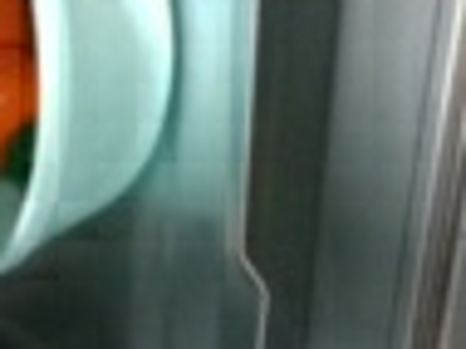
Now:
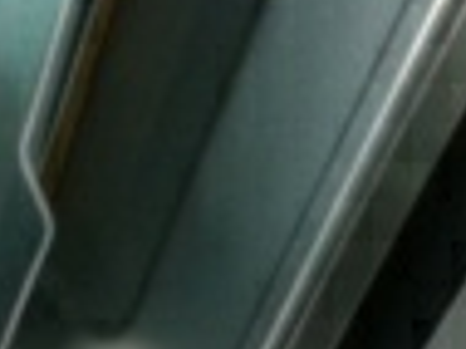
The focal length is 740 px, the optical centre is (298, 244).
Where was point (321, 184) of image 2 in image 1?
[410, 207]
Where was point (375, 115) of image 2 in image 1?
[432, 149]
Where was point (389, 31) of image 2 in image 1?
[423, 92]
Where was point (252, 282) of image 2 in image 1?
[384, 291]
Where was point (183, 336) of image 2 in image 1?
[347, 347]
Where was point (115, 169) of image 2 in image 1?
[258, 246]
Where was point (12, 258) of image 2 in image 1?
[243, 315]
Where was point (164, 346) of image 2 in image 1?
out of view
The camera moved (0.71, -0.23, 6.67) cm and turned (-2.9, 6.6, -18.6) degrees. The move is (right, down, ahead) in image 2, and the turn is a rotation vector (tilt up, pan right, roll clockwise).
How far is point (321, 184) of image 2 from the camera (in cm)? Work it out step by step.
Same point in image 1: (410, 207)
Lens distortion: small
Corrected for the turn = (410, 207) rotated by (2.9, -6.6, 18.6) degrees = (337, 194)
Parallax in x = 337 - 321 = 16 px
Pixels from centre = 337 - 298 = 39 px
Depth = (focal length × move right - pixels from centre × move ahead) / parallax = (740 × 0.71 - 39 × 6.67) / 16 = (525.4 - 260.13) / 16 = 265.27 / 16 = 16.6 cm
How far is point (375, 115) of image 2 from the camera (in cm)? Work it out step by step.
Same point in image 1: (432, 149)
Lens distortion: small
Corrected for the turn = (432, 149) rotated by (2.9, -6.6, 18.6) degrees = (376, 147)
Parallax in y = 147 - 115 = 32 px
Pixels from centre = 147 - 244 = -97 px
Depth = (focal length × move down - pixels from centre × move ahead) / parallax = (740 × (-0.23) - (-97) × 6.67) / 32 = (-170.2 - (-646.99)) / 32 = 476.79 / 32 = 14.9 cm
